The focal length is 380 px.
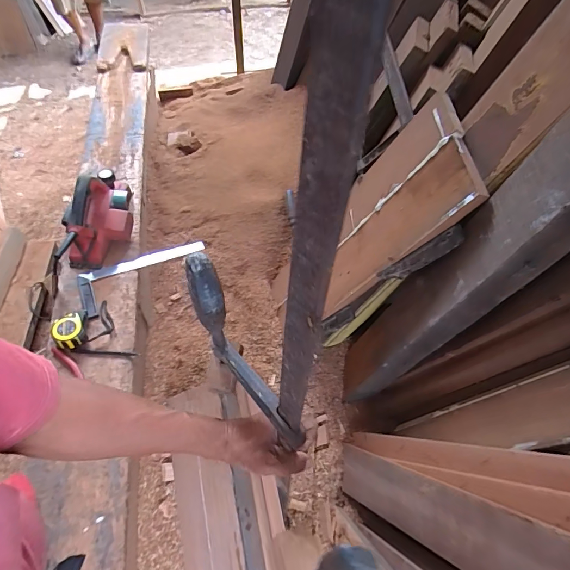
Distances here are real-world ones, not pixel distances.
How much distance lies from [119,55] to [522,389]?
1.705 meters

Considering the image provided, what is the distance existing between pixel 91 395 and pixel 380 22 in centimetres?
44.3

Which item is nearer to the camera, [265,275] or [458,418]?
[458,418]

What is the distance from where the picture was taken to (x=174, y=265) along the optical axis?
1.215 metres

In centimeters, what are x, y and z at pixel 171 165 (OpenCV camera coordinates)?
(-41.5, -43.4, 140.0)

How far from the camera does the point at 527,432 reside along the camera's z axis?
0.534 m

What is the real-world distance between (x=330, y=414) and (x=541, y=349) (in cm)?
58.1

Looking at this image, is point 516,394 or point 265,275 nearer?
point 516,394

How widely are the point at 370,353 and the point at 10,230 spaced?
5.313ft

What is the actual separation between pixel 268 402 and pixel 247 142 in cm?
120.8

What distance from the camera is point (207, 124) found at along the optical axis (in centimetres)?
161.7

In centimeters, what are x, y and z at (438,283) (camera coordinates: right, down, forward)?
(27.5, -0.3, 69.2)

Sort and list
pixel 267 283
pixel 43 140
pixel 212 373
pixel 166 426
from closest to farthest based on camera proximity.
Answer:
pixel 166 426
pixel 212 373
pixel 267 283
pixel 43 140

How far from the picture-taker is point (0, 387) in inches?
11.98

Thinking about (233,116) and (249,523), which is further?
(233,116)

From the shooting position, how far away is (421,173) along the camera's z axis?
679mm

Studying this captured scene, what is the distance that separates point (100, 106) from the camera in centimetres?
131.1

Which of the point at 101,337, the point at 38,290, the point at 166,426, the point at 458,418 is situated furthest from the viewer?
the point at 38,290

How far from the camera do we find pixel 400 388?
0.872 m

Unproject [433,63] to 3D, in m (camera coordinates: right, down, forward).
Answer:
(0.307, -0.457, 0.795)

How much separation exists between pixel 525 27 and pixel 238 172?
90.7cm

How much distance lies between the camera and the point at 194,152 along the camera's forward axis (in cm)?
144.4

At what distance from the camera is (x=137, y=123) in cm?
128.2
